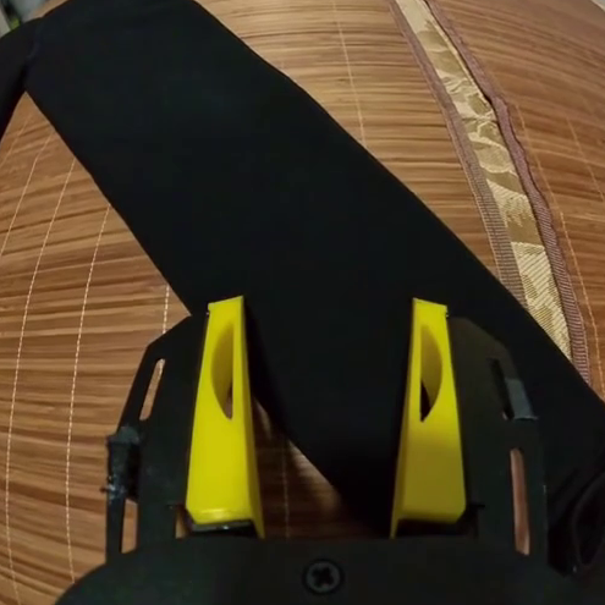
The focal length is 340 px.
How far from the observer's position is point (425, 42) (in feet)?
1.084

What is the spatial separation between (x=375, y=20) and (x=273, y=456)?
19.72 inches

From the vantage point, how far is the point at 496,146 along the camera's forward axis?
258 mm

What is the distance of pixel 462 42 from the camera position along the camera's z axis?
334 millimetres

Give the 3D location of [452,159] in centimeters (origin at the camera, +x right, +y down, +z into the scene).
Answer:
(12.2, -12.0, 25.2)

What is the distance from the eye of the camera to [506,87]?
0.294 meters

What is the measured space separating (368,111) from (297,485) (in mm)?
297

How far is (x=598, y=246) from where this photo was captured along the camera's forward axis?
219 millimetres

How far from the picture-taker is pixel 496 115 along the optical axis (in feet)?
0.893

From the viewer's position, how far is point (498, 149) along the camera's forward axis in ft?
0.840

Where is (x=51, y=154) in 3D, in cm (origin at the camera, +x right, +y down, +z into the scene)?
(-27.0, -15.9, 29.4)

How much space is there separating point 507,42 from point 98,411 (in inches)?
24.68

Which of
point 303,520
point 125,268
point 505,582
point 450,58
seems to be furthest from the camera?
point 450,58

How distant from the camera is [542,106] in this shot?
0.928 ft

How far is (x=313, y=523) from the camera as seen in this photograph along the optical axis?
0.542 feet

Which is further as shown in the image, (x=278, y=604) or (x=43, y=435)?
(x=43, y=435)

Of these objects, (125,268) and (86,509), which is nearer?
(86,509)

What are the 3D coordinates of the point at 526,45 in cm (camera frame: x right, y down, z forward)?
(31.5, -38.2, 34.7)

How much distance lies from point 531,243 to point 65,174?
417 mm

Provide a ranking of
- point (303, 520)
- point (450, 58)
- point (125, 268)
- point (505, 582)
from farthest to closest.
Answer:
1. point (450, 58)
2. point (125, 268)
3. point (303, 520)
4. point (505, 582)

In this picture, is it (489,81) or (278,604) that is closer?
(278,604)

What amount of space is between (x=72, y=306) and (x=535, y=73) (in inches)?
21.85
